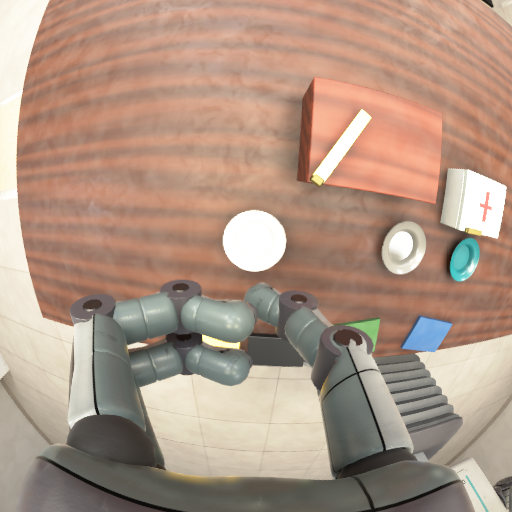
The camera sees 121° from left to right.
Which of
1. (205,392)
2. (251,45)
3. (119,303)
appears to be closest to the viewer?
(119,303)

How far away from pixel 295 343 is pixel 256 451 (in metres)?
2.638

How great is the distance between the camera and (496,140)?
309mm

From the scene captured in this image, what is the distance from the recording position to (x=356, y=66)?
0.298m

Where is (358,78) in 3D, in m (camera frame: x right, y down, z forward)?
(0.172, -0.297, 0.306)

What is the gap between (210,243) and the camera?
0.407m

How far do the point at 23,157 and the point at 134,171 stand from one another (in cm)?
34.3

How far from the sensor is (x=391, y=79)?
0.300 m

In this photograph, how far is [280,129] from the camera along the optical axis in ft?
1.127

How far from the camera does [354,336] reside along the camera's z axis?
3.10 inches

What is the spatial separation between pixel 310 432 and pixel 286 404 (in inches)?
21.76

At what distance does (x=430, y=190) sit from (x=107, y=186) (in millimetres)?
530

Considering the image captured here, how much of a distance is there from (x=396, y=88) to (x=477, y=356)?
254.8 centimetres

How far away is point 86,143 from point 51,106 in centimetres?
15.8

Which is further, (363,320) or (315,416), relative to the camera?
(315,416)

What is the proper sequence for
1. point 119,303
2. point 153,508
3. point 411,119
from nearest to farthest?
point 153,508, point 119,303, point 411,119

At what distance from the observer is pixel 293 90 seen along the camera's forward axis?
321 mm

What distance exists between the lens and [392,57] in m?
0.283

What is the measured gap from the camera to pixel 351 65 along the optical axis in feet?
0.978

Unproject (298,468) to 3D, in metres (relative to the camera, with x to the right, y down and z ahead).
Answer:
(0.502, 2.509, 2.068)

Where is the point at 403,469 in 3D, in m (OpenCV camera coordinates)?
(0.026, 0.038, 0.026)

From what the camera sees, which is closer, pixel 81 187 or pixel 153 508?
pixel 153 508
